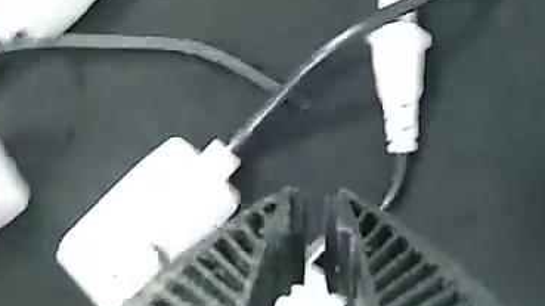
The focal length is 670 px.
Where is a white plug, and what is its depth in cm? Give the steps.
Pixel: (176, 195)
Edges: (77, 282), (229, 150)
Span in the image = √((229 − 77)² + (282 − 150)²) = 201 px
Physical span ≈ 5.8 cm
Distance = focal length × physical span / span in the image = 670 × 5.8 / 201 = 19.3 cm
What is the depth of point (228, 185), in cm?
20.7
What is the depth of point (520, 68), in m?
0.215
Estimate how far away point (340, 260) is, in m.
0.125
